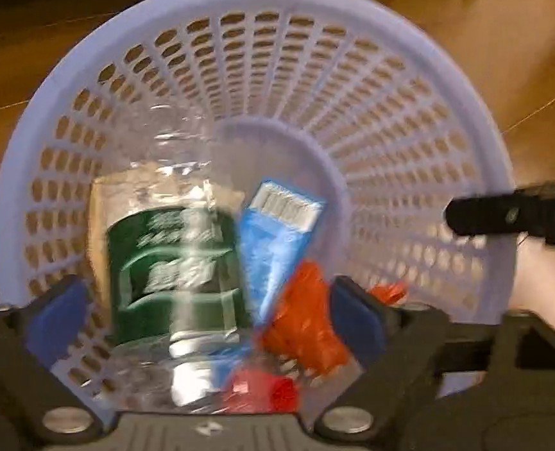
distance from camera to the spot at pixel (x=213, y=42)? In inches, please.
It's 8.2 inches away.
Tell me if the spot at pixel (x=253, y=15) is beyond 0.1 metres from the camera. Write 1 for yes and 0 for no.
1
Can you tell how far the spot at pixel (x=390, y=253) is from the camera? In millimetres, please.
The depth is 268 millimetres.
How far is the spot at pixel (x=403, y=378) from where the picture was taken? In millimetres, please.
Looks like 77 millimetres.
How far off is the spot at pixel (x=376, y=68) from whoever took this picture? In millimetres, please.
Maybe 218 millimetres.
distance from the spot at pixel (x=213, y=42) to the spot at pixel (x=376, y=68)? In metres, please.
Estimated: 0.079 metres.
